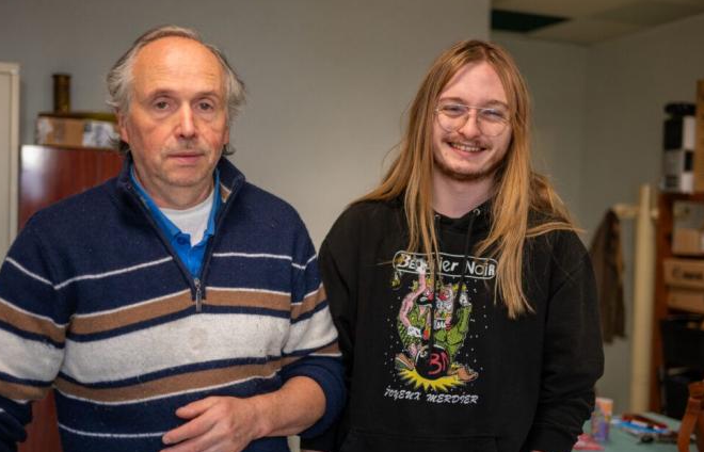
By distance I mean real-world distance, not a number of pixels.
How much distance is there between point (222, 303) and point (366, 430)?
19.4 inches

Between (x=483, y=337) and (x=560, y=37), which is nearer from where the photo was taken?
(x=483, y=337)

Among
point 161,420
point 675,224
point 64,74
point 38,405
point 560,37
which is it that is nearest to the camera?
point 161,420

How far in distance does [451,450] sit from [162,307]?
26.4 inches

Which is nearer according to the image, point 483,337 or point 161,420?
point 161,420

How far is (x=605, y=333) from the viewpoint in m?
5.03

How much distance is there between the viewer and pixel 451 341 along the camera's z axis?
4.88 ft

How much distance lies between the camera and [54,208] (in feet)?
3.71

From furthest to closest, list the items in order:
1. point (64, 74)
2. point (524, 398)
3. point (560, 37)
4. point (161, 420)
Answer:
point (560, 37) > point (64, 74) > point (524, 398) > point (161, 420)

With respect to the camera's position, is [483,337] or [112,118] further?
[112,118]

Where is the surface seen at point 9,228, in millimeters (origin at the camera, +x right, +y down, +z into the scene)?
(-1442, 11, 2958)

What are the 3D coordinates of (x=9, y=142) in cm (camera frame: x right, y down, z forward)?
(-142, -35, 291)

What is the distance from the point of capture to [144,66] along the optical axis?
116 centimetres

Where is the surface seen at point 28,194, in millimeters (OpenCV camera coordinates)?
(-1378, -134, 2994)

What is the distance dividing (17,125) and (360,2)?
2.03 meters

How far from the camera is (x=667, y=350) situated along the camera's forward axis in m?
4.01

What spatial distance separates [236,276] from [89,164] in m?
2.11

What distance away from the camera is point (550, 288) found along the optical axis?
4.97 feet

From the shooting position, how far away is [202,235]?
3.97 feet

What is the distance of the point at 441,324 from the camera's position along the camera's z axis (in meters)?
1.49

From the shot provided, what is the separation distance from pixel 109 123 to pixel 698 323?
3.31 meters

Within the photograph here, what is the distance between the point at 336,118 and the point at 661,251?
2100 mm

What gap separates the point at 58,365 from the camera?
1090mm
